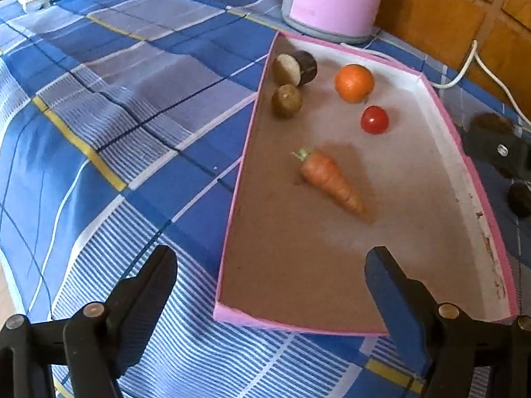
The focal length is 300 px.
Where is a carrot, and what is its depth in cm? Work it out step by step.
Location: (334, 181)
Opposite edges: (294, 152), (359, 198)
Apparent size = sqrt((359 - 294)**2 + (198 - 152)**2) = 80 px
Real size ~ 5.4 cm
Distance = focal length * real size / apparent size = 300 * 5.4 / 80 = 20.2 cm
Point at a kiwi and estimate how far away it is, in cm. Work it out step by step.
Location: (285, 100)
Opposite edges: (283, 85), (291, 117)
Apparent size = sqrt((291 - 283)**2 + (117 - 85)**2) = 33 px
Real size ~ 2.8 cm
Distance = focal length * real size / apparent size = 300 * 2.8 / 33 = 25.5 cm
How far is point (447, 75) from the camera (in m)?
0.44
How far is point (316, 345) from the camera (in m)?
0.14
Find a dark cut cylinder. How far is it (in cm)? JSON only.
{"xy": [297, 68], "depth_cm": 26.4}
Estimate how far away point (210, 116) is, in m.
0.24
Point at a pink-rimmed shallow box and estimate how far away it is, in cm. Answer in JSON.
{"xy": [434, 102], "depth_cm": 29.2}
